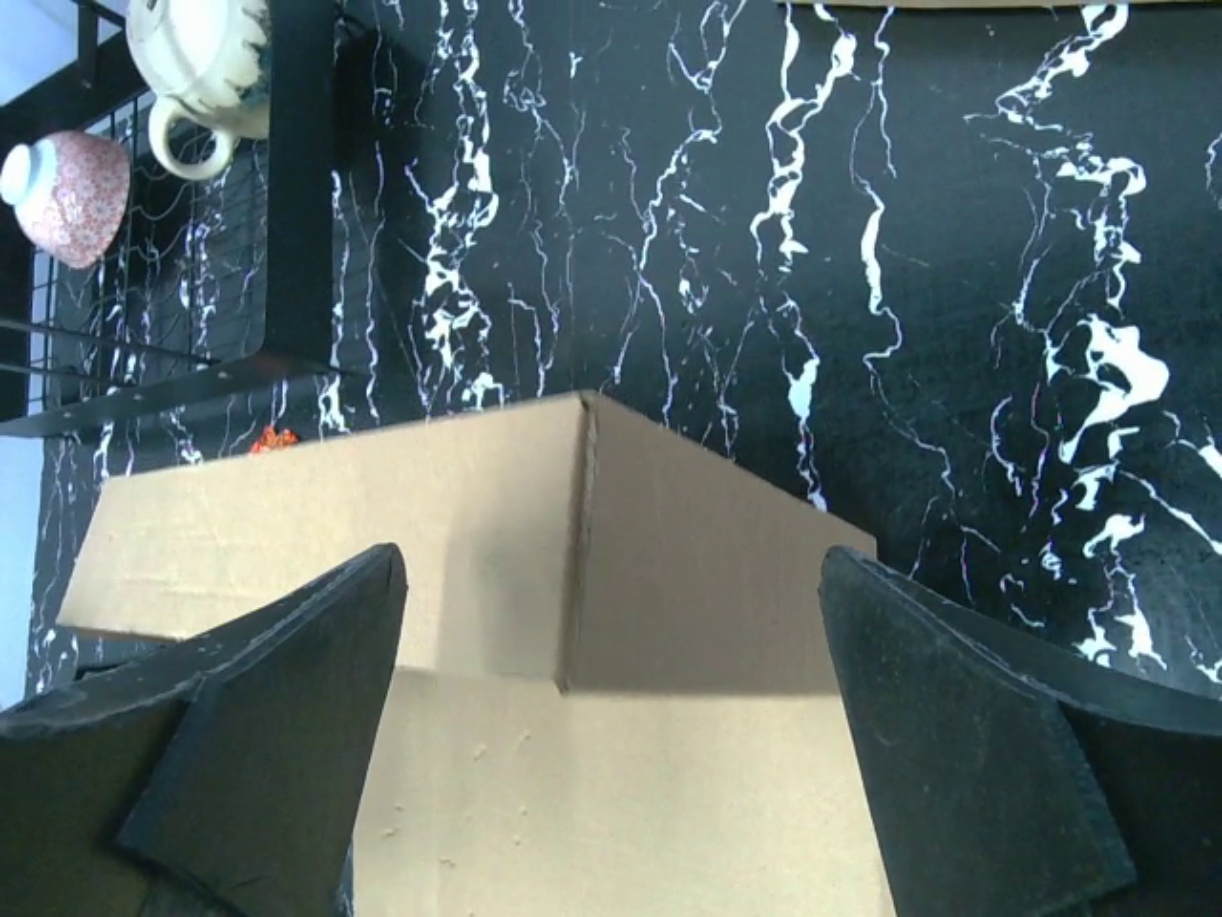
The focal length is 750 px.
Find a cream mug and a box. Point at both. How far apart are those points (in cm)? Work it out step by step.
Cream mug: pixel (201, 52), depth ≈ 45.1 cm
Box: pixel (613, 736), depth ≈ 36.3 cm
Gap in the image plane ≈ 45.9 cm
Depth gap = 45.1 − 36.3 = 8.8 cm
Straight-line distance = √(gap in the image plane² + depth gap²) = √(45.9² + 8.8²) = 46.7 cm
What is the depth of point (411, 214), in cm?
48.6
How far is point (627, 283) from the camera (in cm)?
39.9
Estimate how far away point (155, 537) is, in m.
0.26
